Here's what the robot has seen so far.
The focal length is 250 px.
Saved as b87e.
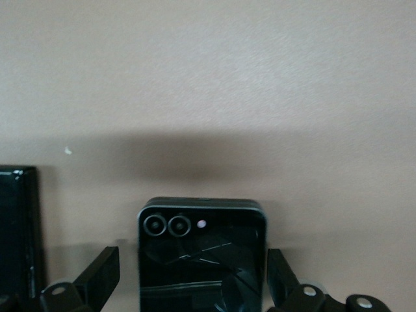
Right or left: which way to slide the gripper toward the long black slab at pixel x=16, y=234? The long black slab at pixel x=16, y=234? left.
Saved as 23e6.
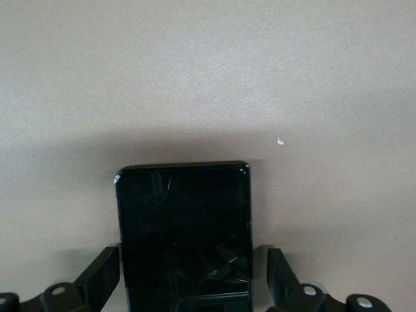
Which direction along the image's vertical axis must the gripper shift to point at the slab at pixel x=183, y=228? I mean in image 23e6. Should be up.
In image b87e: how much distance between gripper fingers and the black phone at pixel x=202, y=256 1.0 inches away.
